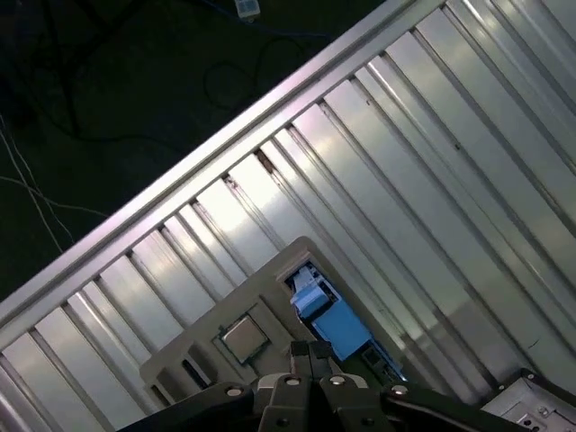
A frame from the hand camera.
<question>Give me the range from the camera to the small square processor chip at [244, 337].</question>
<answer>329 mm.</answer>
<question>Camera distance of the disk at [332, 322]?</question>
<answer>190 mm.</answer>
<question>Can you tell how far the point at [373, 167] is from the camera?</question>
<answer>357 mm.</answer>
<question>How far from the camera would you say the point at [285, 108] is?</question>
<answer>356 mm.</answer>
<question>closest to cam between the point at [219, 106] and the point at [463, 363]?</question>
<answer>The point at [463, 363].</answer>
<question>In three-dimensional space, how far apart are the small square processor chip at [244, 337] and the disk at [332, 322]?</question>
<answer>162 mm.</answer>
